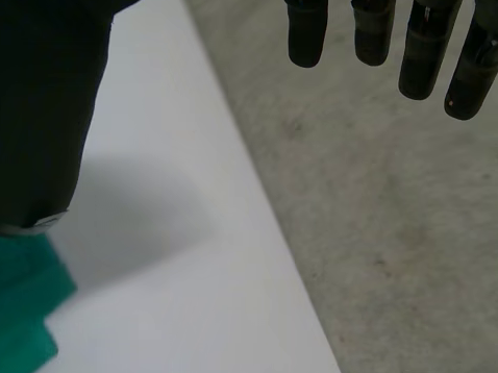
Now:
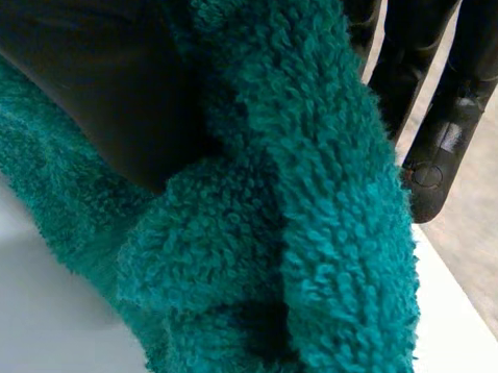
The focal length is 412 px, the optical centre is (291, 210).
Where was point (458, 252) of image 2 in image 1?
[317, 269]
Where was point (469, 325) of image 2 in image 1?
[308, 348]
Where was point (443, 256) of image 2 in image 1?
[302, 270]
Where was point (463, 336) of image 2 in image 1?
[295, 363]
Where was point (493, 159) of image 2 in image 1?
[366, 186]
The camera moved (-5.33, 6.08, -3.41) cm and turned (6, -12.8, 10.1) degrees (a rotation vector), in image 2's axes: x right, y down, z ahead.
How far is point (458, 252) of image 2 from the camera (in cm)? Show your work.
Match in image 1: (317, 269)
Lens distortion: small
Corrected for the turn = (317, 269) rotated by (-6, 12.8, -10.1) degrees = (428, 303)
Parallax in y = 303 - 252 = 51 px
Pixels from centre = 303 - 210 = 93 px
Depth = (focal length · move down - pixels from centre · move ahead) / parallax = (412 · 6.08 - 93 · (-3.41)) / 51 = (2504.96 - (-317.13)) / 51 = 2822.09 / 51 = 55.3 cm
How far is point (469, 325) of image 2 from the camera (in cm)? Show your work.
Match in image 1: (308, 348)
Lens distortion: small
Corrected for the turn = (308, 348) rotated by (-6, 12.8, -10.1) degrees = (436, 391)
Parallax in y = 391 - 325 = 66 px
Pixels from centre = 391 - 210 = 181 px
Depth = (focal length · move down - pixels from centre · move ahead) / parallax = (412 · 6.08 - 181 · (-3.41)) / 66 = (2504.96 - (-617.21)) / 66 = 3122.17 / 66 = 47.3 cm
